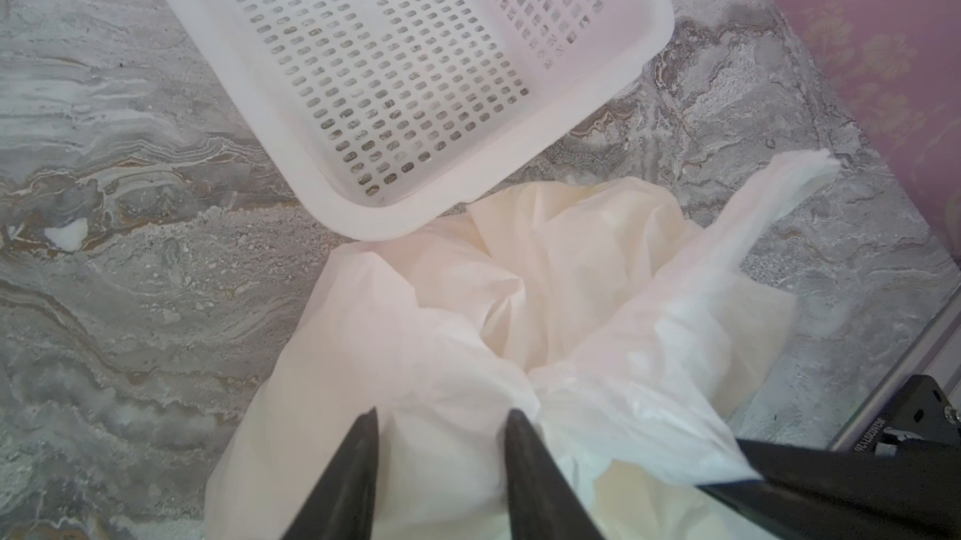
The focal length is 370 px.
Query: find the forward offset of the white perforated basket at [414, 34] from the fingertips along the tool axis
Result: 11.0 in.
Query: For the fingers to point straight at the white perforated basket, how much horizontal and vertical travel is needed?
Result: Left: 0.7 in / up: 3.1 in.
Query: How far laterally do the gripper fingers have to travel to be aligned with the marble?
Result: Left: 7.6 in.
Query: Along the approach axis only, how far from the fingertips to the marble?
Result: 4.1 in.
